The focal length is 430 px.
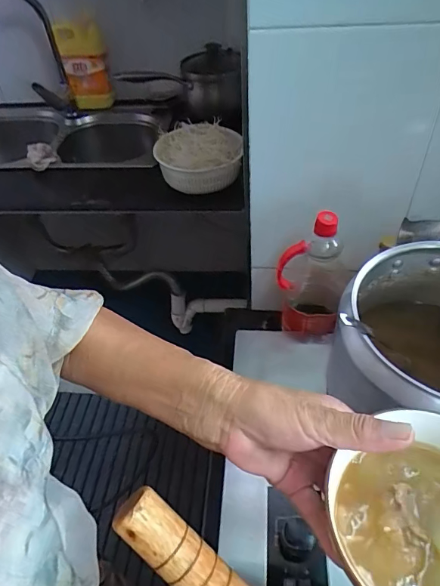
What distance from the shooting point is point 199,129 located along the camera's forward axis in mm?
1046

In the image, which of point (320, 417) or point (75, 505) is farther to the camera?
point (75, 505)

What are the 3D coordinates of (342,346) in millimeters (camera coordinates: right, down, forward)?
(211, 94, 736)

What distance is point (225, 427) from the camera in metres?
0.300

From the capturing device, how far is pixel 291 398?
28.8 centimetres

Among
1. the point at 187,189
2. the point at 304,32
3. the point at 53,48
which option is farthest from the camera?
the point at 53,48

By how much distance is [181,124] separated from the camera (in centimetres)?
107.0

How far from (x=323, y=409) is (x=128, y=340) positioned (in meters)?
0.173

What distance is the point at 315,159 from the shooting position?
1.119m

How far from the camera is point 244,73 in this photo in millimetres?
568

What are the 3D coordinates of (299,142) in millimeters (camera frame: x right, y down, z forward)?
(192, -366, 1033)

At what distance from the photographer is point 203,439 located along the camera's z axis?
0.314 meters

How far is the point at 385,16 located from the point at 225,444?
522 millimetres

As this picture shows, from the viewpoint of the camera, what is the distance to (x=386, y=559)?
0.257 meters

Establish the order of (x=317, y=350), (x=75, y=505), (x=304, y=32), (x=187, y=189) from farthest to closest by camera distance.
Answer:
1. (x=187, y=189)
2. (x=317, y=350)
3. (x=304, y=32)
4. (x=75, y=505)

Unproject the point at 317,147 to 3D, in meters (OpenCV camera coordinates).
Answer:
(0.246, -0.369, 1.078)

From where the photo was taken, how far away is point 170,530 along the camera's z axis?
10.73 inches

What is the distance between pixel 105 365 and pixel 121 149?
138.0 cm

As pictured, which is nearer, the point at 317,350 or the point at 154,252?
the point at 317,350

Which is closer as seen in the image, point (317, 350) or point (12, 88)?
point (317, 350)

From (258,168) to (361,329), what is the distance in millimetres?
855

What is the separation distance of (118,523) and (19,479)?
2.63 inches

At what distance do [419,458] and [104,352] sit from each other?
0.256 meters
